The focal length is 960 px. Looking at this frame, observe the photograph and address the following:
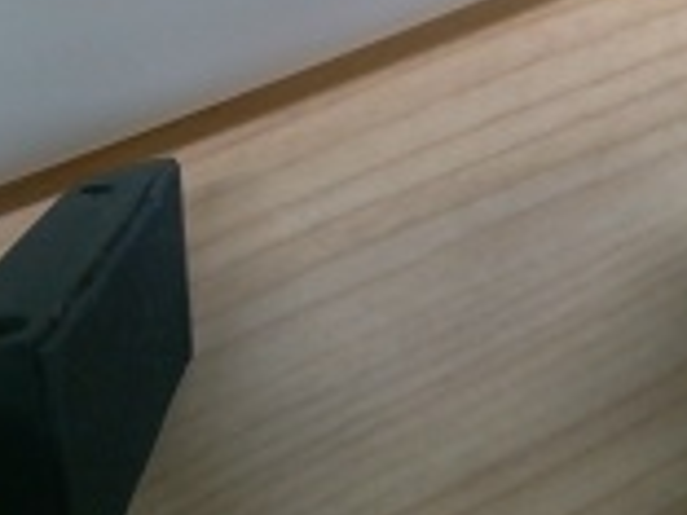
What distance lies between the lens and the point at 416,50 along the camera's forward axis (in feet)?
0.41

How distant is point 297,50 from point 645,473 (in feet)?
0.20

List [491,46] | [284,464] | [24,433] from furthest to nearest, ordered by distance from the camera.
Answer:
[491,46], [284,464], [24,433]

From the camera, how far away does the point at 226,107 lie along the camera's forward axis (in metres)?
0.12

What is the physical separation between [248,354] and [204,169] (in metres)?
0.03

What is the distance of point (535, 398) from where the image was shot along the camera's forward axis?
4.16 inches

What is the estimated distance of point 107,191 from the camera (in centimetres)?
9.2

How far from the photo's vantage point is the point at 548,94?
4.79 inches

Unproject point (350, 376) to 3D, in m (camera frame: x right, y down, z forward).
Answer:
(0.001, 0.013, 0.108)

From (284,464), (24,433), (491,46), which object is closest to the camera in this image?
(24,433)

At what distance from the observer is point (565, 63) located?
0.12 m

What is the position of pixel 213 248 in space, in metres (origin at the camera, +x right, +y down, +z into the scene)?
(-0.015, -0.001, 0.115)

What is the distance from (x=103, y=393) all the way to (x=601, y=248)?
0.06m

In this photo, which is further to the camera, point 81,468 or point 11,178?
point 11,178

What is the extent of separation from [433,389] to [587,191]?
0.103 feet

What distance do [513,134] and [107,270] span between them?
61 millimetres

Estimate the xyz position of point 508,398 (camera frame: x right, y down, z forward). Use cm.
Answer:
(1.8, 1.5, 10.6)

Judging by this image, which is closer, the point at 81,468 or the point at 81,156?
the point at 81,468

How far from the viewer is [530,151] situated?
118 millimetres

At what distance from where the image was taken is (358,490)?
0.337 ft

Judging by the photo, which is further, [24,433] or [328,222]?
[328,222]

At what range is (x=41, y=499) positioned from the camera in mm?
68
